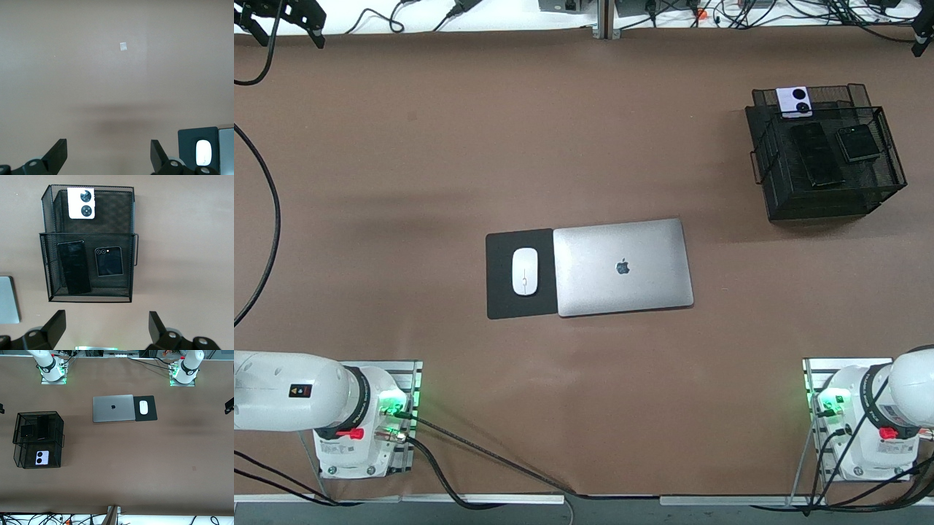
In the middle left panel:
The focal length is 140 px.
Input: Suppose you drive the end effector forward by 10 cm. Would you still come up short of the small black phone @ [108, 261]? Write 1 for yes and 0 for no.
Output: 1
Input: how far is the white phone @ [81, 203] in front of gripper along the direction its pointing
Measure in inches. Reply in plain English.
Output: Looking down the gripper's axis, the fingertips are behind the white phone @ [81, 203] by 10.5 in.
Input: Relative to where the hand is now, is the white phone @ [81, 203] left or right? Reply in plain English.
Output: In the photo, the white phone @ [81, 203] is found to the left of the gripper.
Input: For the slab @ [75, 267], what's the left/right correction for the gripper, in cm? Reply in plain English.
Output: I need to move sideways to line up with the slab @ [75, 267], and the move is 10.7 cm left.
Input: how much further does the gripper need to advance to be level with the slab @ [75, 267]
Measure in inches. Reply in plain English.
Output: Moving straight along its axis, the tool tip reaches the level of the slab @ [75, 267] after 9.4 in.
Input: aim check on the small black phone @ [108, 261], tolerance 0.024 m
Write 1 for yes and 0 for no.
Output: 0
